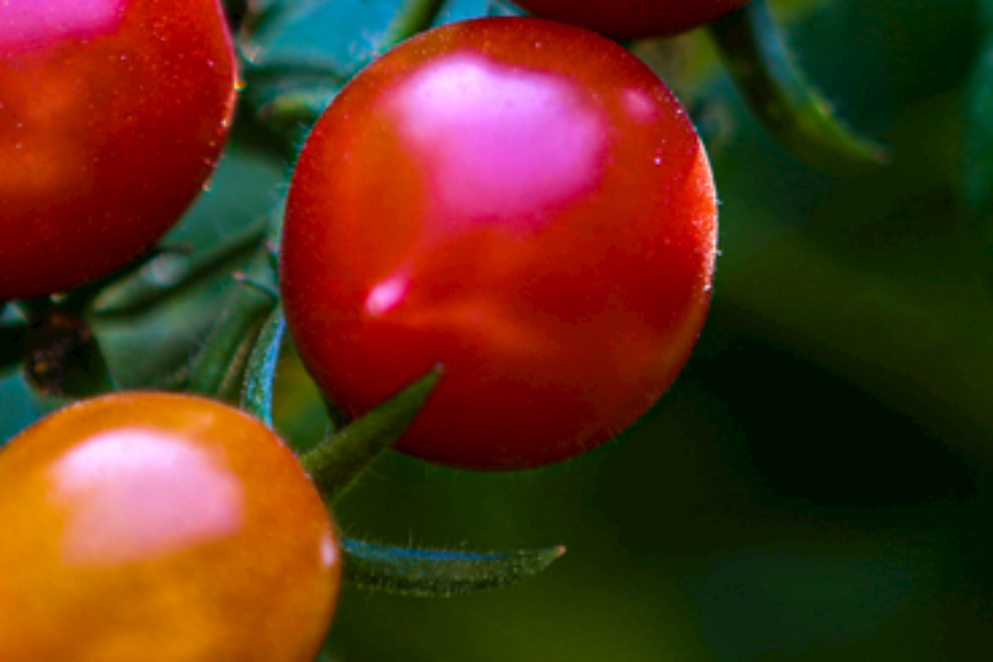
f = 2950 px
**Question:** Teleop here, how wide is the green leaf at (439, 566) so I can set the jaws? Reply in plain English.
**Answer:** Maybe 3 millimeters.

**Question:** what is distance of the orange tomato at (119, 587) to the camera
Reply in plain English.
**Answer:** Roughly 160 millimeters.

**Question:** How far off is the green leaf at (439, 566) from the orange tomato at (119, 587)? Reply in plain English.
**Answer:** Roughly 21 millimeters.

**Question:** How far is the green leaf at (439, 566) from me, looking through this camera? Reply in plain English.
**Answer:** About 172 millimeters.

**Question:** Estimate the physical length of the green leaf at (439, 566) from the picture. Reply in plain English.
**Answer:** Roughly 13 millimeters at its longest.

